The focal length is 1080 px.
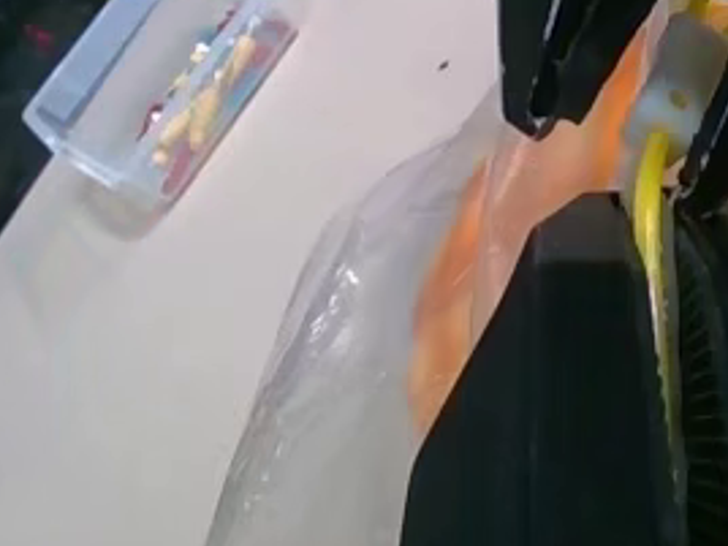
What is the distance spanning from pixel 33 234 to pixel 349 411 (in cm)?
31.8

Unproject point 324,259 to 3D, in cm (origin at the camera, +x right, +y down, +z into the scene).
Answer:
(-1.0, -0.4, 29.5)

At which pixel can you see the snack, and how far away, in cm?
(471,273), 17.6 cm

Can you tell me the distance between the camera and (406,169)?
11.28 inches

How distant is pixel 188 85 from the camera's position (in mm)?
437

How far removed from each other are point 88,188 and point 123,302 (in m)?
0.123

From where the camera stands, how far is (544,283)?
8.2 centimetres

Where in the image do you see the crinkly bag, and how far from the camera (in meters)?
(305, 368), 0.272 meters

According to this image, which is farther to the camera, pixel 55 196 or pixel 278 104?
pixel 55 196

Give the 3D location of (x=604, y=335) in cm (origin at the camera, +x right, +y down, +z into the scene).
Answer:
(1.7, 0.4, 7.5)

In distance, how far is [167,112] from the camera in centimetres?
43.8

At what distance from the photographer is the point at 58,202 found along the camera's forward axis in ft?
1.725

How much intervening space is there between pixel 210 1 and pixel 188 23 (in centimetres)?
1.7

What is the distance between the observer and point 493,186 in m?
0.177

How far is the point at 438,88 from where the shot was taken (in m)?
0.302

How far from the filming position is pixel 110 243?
0.448 meters

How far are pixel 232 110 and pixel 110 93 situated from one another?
8.9 centimetres
